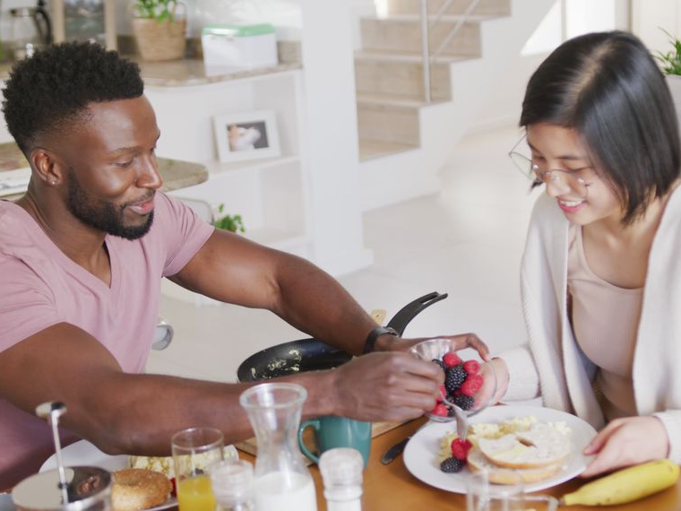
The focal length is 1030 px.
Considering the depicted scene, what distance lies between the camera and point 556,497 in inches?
49.9

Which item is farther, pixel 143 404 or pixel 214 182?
pixel 214 182

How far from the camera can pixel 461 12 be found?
676cm

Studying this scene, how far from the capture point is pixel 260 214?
16.1 feet

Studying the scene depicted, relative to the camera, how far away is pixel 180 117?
14.9 ft

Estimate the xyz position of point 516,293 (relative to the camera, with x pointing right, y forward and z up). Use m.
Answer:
(0.74, 4.32, -0.16)

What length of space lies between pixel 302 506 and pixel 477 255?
12.8ft

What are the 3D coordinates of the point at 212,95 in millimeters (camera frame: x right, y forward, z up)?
(-572, 4631, 717)

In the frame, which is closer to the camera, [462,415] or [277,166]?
[462,415]

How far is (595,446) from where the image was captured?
1.33m

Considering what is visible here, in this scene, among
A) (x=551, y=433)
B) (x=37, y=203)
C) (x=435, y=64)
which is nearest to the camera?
(x=551, y=433)

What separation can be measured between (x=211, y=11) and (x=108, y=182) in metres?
3.37

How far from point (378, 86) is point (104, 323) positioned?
203 inches

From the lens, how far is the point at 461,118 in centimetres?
633

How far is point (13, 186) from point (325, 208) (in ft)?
7.55

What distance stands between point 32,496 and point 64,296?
0.56 m

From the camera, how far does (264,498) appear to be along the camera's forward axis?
1.10 metres

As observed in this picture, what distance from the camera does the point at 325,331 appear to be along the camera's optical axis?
1.86 meters

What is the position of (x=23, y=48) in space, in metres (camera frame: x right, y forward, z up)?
(-1.52, 4.99, 0.99)

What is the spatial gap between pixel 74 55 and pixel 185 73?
2807 millimetres

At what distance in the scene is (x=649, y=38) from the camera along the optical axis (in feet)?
29.9

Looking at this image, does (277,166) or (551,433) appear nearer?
(551,433)

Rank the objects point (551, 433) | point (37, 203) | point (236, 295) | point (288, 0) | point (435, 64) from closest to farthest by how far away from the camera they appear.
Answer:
point (551, 433)
point (37, 203)
point (236, 295)
point (288, 0)
point (435, 64)
